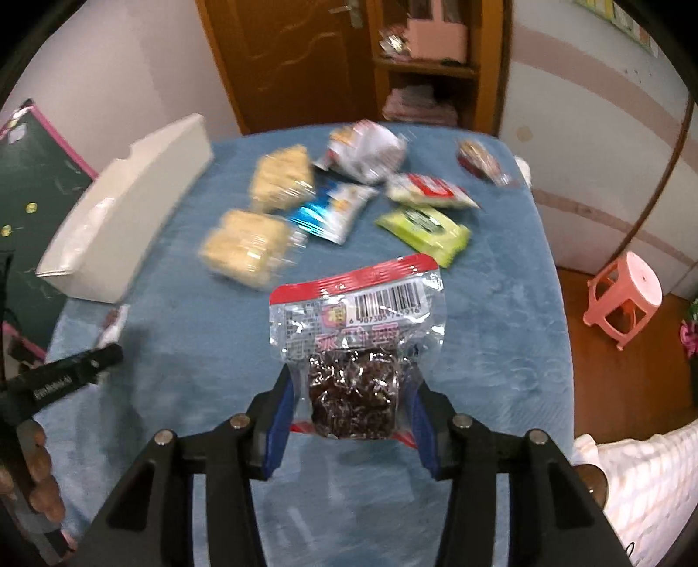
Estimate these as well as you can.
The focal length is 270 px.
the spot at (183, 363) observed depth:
182 millimetres
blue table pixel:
(502, 305)
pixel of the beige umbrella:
no beige umbrella visible
